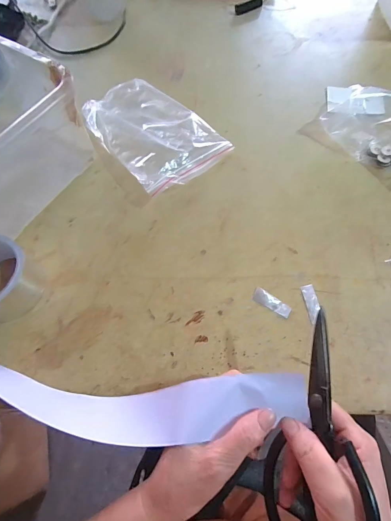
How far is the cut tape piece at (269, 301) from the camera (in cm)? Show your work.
Edges: (254, 292), (289, 314)
Actual size ≈ 5.0 cm
Size in pixels = √((289 − 254)² + (314 − 292)²) = 41 px
Focal length ≈ 300 px
Depth = focal length × actual size ÷ size in pixels = 300 × 5.0 ÷ 41 = 36.6 cm
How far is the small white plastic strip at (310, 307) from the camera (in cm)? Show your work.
Edges: (302, 286), (314, 324)
Actual size ≈ 4.7 cm
Size in pixels = √((314 − 302)² + (324 − 286)²) = 40 px
Depth = focal length × actual size ÷ size in pixels = 300 × 4.7 ÷ 40 = 35.2 cm
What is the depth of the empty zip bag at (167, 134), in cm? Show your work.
Edges: (106, 169), (198, 115)
Actual size ≈ 16.1 cm
Size in pixels = √((198 − 106)² + (169 − 115)²) = 107 px
Depth = focal length × actual size ÷ size in pixels = 300 × 16.1 ÷ 107 = 45.1 cm
